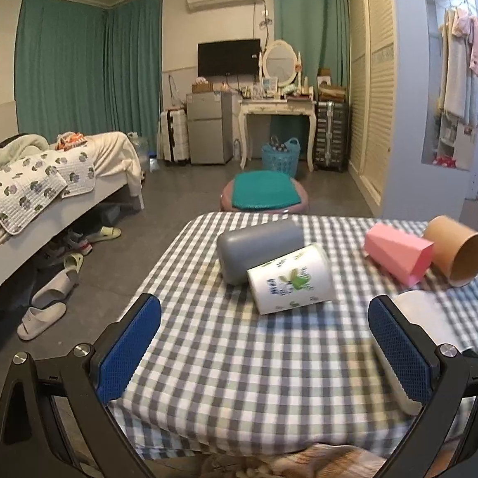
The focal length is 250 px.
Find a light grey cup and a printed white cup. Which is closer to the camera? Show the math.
Light grey cup: pixel (246, 248), depth ≈ 29.1 cm
Printed white cup: pixel (296, 280), depth ≈ 25.2 cm
Depths: 25.2 < 29.1
Answer: printed white cup
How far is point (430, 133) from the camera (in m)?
1.152
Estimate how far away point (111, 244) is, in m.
1.312
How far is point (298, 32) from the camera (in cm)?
214.3
